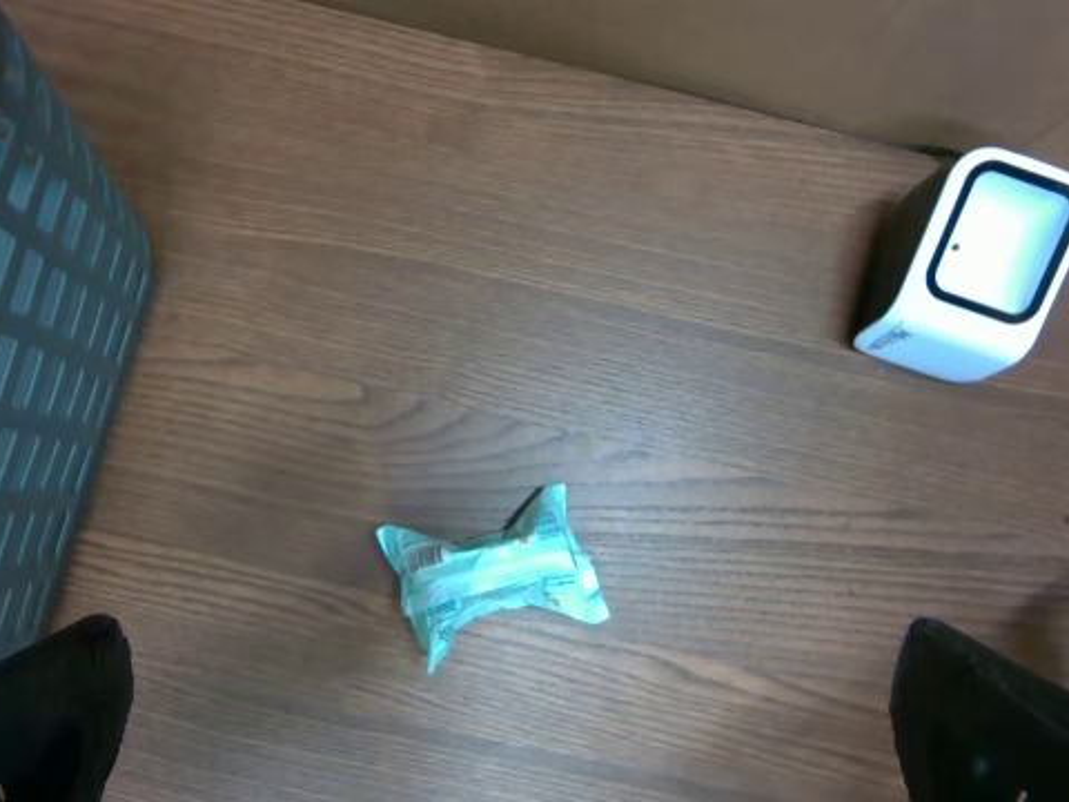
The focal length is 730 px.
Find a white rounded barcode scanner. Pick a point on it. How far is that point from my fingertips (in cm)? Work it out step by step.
Where the fingertips would meet: at (495, 659), depth: about 9.5 cm
White rounded barcode scanner: at (981, 237), depth: about 42.4 cm
Forward = object depth - fingertip depth = 42.4 - 9.5 = 32.9 cm
Right of the fingertips: about 28.4 cm
Down from the fingertips: about -13.2 cm
Distance = sqrt(forward^2 + right^2 + down^2) = sqrt(32.9^2 + 28.4^2 + (-13.2)^2) = 45.4 cm
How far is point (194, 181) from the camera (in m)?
0.473
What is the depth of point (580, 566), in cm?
41.6
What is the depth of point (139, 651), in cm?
42.8
